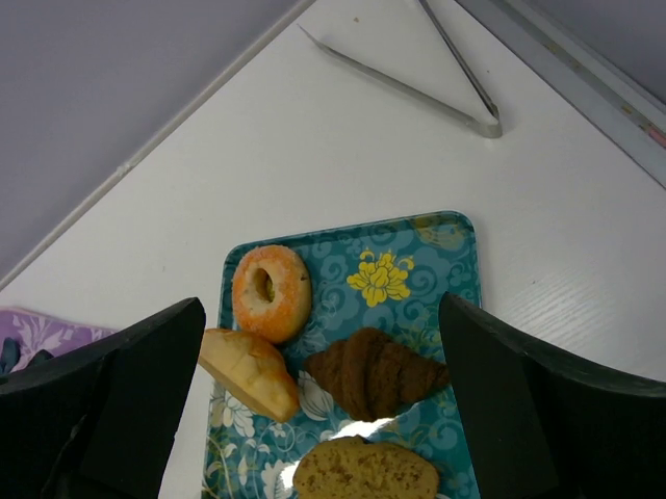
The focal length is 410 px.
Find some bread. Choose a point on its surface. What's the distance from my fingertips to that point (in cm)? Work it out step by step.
Where the fingertips would meet: at (320, 305), depth ≈ 14.9 cm
Bread: at (343, 468), depth ≈ 30.9 cm
Forward = object depth - fingertip depth = 30.9 - 14.9 = 16.0 cm
Right of the fingertips ≈ 1.2 cm
Down from the fingertips ≈ 14.4 cm
Total distance = √(forward² + right² + down²) = √(16.0² + 1.2² + 14.4²) = 21.6 cm
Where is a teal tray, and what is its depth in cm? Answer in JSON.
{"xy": [419, 257], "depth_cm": 35.9}
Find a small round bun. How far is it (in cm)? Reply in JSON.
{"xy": [272, 290], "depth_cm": 39.8}
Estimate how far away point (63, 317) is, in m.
0.576
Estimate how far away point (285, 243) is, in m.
0.425
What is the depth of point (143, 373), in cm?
10.3
